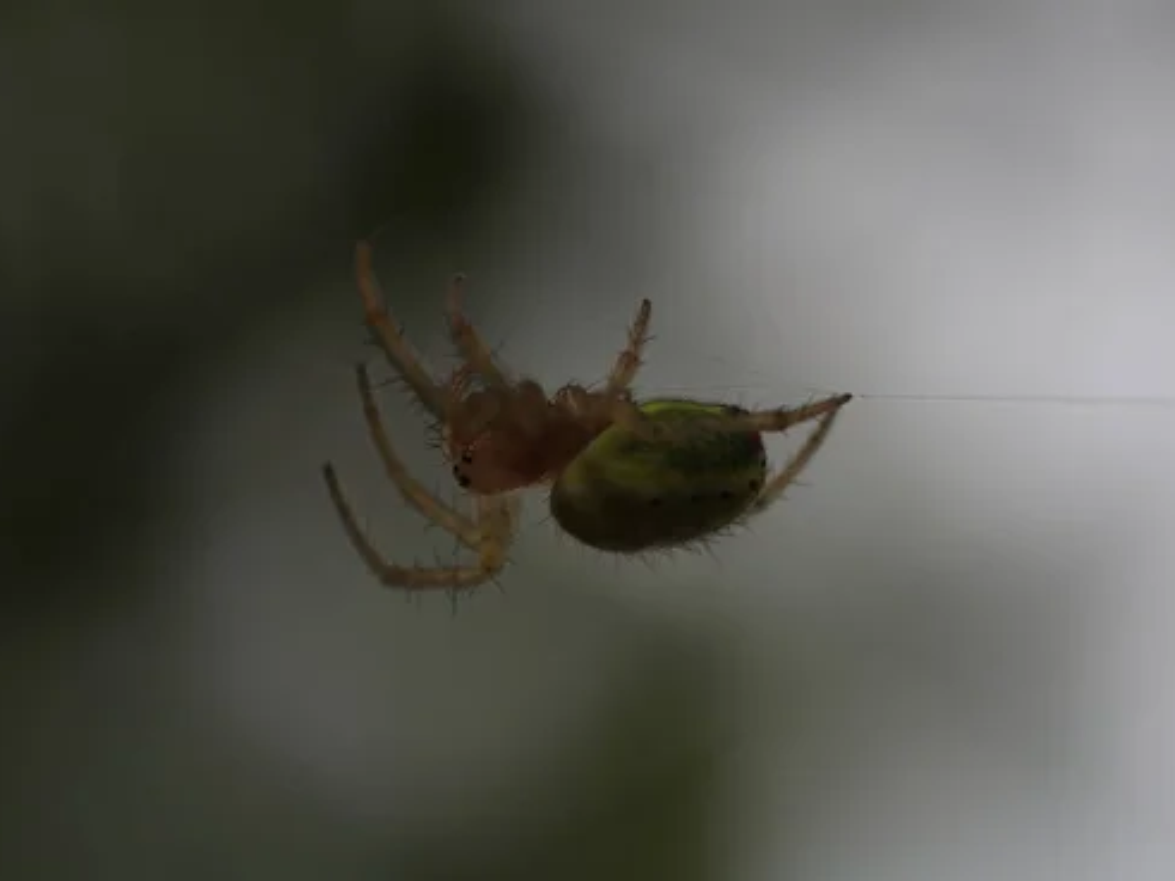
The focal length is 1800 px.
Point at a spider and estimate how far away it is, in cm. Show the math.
Pixel: (568, 453)
Edge pixels: (329, 463), (798, 472)
Apparent size = √((798 - 329)² + (472 - 463)²) = 469 px
Actual size ≈ 1.0 cm
Depth = focal length · actual size / apparent size = 1800 · 1.0 / 469 = 3.8 cm
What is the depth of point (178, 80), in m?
0.049
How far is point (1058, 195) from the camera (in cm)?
5.3
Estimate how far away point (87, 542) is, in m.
0.050
